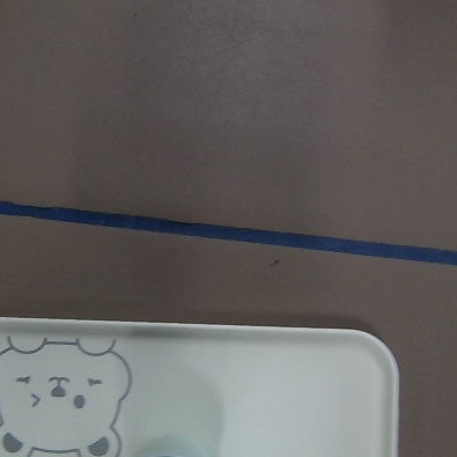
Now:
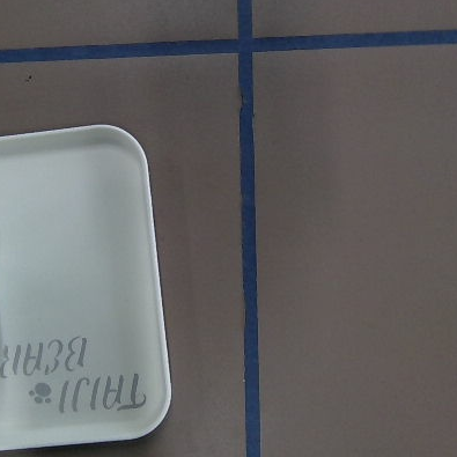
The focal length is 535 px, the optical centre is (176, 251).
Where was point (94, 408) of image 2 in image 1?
out of view
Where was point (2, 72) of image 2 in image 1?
[248, 252]
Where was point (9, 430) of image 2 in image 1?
out of view
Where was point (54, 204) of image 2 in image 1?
[288, 399]
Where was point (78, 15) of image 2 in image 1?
[333, 207]
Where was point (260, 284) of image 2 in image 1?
out of view
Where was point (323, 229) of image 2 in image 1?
out of view
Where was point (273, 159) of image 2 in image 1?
out of view
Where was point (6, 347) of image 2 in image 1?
out of view
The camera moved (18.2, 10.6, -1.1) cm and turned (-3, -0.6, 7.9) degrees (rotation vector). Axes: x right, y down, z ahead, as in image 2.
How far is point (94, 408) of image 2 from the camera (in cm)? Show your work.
Same point in image 1: out of view, so can't triangulate
Estimated depth ~ 38.4 cm
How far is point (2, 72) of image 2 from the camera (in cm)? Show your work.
Same point in image 1: (248, 252)
Lens distortion: small
Without the rotation = (248, 252) rotated by (3, 0.6, -7.9) degrees = (251, 214)
Parallax in x = 251 - 2 = 249 px
Pixels from centre = 251 - 176 = 75 px
Depth = (focal length * move right - pixels from centre * move ahead) / parallax = (535 * 18.2 - 75 * (-1.1)) / 249 = (9737 - (-82.5)) / 249 = 9819.5 / 249 = 39.4 cm
